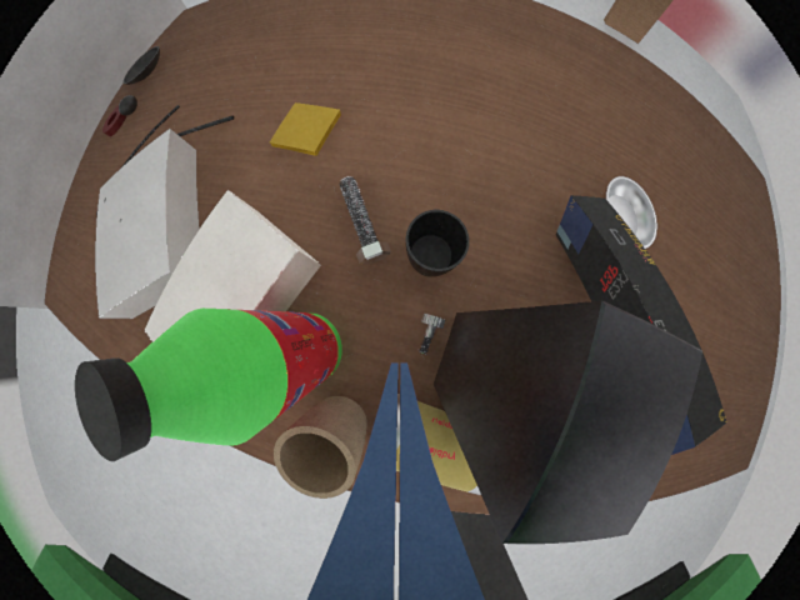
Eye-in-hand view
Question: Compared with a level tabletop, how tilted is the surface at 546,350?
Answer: about 90°

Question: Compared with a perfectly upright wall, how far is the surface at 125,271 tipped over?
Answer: about 90°

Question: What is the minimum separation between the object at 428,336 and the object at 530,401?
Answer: about 9 mm

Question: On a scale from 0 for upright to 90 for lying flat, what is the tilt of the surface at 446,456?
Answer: about 78°

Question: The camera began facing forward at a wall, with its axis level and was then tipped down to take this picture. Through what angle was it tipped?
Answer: about 87°

